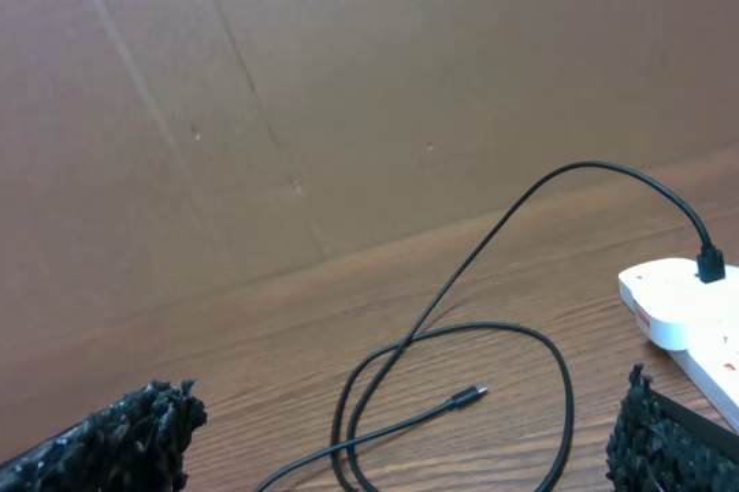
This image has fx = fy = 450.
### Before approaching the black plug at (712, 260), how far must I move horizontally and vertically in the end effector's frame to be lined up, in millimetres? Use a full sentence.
In the gripper's own frame, pointing the fingers straight at the black plug at (712, 260) calls for a shift of 190 mm right and 53 mm down.

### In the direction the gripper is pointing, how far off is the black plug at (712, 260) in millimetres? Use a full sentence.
The fingertips would draw even with the black plug at (712, 260) after a forward move of 176 mm.

